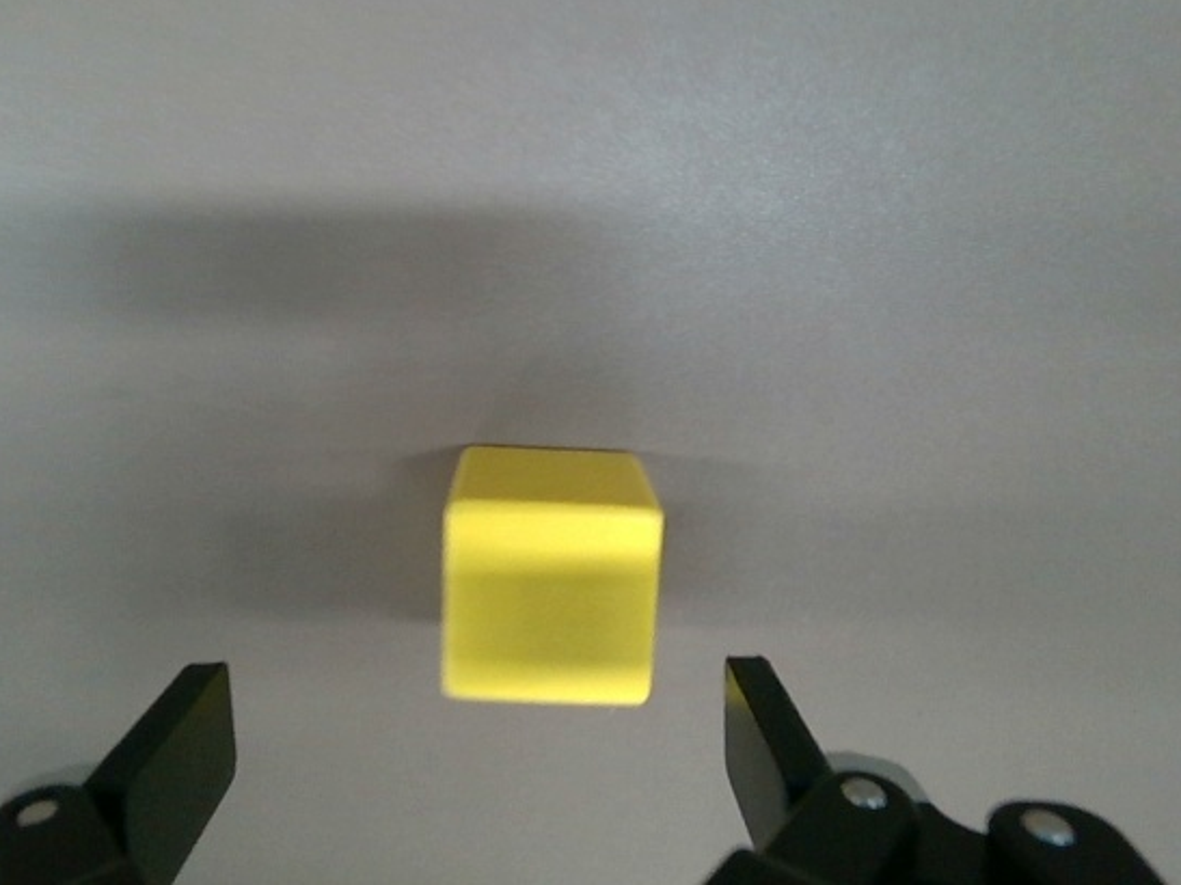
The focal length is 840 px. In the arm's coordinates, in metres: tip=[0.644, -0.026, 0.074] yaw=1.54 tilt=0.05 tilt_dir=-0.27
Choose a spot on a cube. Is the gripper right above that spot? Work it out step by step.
Cube: pixel (553, 575)
Going straight down, the gripper lands at: (487, 607)
Gap right in the picture ~ 0.016 m
Gap up in the picture ~ 0.007 m
Picture right, in the arm's axes = (cos(yaw), sin(yaw)) = (cos(1.54), sin(1.54)) = (0.031, 1.000)
Picture up, in the arm's axes = (-sin(yaw), cos(yaw)) = (-1.000, 0.031)
Move = gap right * picture right + gap up * picture up = 0.016 * (0.031, 1.000) + 0.007 * (-1.000, 0.031) = (-0.007, 0.016) m
Goal = tip + move = (0.644, -0.026) + (-0.007, 0.016) = (0.637, -0.010) m
Distance to move = sqrt((-0.007)**2 + 0.016**2) = 0.017 m
Lined up (within 0.02 m)? 0.017 < 0.02, so yes
